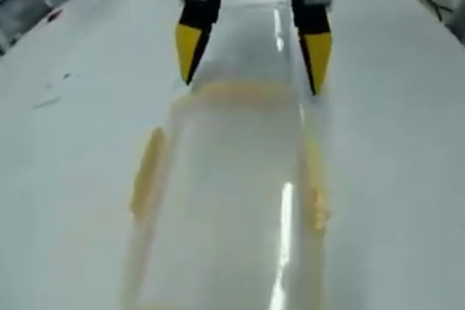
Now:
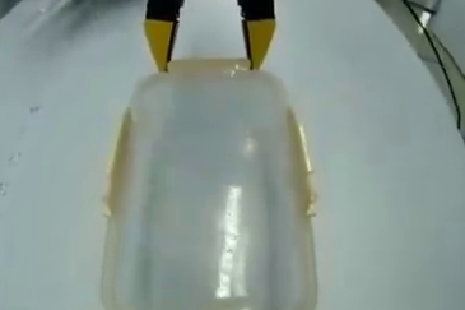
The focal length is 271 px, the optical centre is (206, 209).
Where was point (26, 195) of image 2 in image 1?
[105, 45]
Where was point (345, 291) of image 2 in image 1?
[347, 52]
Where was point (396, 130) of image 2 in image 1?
[377, 8]
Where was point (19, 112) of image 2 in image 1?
[99, 22]
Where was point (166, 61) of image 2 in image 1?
moved
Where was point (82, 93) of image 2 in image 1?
[152, 5]
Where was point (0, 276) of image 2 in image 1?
[71, 84]
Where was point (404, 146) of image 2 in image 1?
[384, 13]
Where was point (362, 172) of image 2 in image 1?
[349, 16]
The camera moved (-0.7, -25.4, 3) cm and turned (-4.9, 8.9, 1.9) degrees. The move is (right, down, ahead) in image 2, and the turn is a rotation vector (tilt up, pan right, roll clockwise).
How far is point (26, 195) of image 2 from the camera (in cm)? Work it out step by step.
Same point in image 1: (105, 45)
Lens distortion: too large to triangulate
Depth by eye ≈ 25.5 cm
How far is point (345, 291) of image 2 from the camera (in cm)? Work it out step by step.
Same point in image 1: (347, 52)
Lens distortion: too large to triangulate
Depth by eye ≈ 19.4 cm
